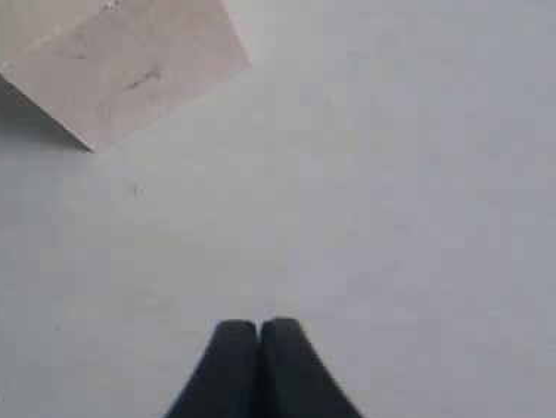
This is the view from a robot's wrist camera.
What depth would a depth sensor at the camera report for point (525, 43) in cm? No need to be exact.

29

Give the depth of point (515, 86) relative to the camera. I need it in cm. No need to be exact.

29

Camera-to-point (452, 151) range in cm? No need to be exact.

28

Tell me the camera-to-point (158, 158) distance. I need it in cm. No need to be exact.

31

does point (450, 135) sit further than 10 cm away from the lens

yes

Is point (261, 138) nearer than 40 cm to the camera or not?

yes

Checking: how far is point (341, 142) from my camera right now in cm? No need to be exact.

29

